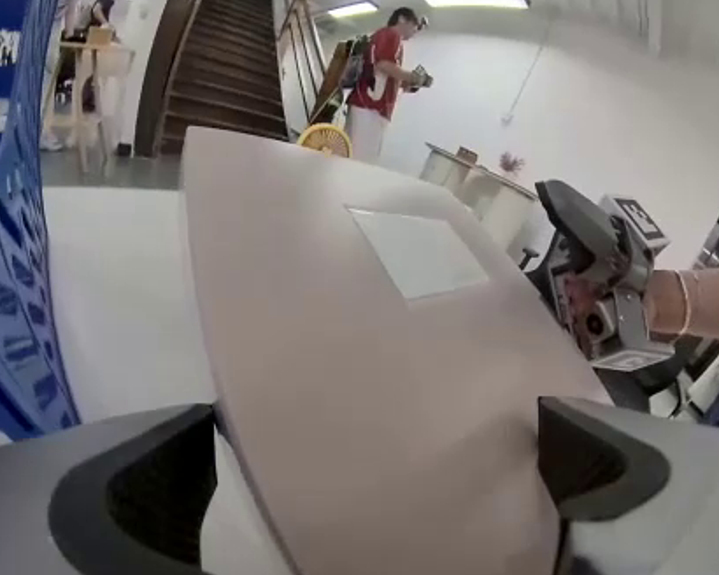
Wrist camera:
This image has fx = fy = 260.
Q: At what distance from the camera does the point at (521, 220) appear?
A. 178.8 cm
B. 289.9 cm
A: A
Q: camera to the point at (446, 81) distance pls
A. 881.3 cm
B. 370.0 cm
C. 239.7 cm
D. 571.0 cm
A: C
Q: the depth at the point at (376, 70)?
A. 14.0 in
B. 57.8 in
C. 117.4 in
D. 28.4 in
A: B
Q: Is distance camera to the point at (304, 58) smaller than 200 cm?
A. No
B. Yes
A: A
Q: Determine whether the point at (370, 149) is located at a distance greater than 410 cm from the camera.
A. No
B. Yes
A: A
